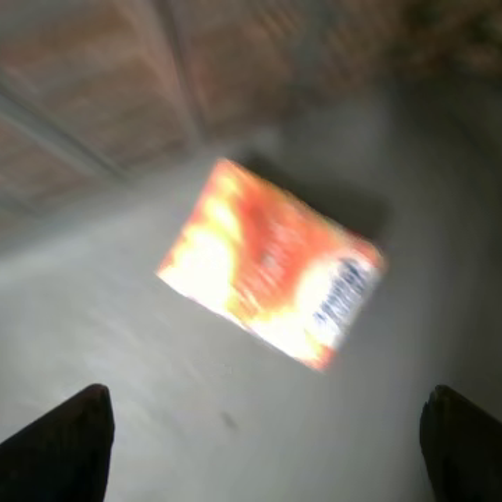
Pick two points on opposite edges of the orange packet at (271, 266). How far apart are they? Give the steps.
Physical span: about 5.4 cm
Opposite edges: (239, 323), (306, 206)
Span in pixels = sqrt((306 - 239)^2 + (323 - 206)^2) = 135 px
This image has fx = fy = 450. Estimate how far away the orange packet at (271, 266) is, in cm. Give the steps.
Depth = focal length * physical span / span in pixels = 450 * 5.4 / 135 = 18.0 cm
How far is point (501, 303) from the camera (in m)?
0.208
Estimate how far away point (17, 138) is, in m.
0.144
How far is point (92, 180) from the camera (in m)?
0.188
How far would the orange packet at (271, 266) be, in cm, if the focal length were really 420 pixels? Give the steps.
Depth = focal length * physical span / span in pixels = 420 * 5.4 / 135 = 16.8 cm
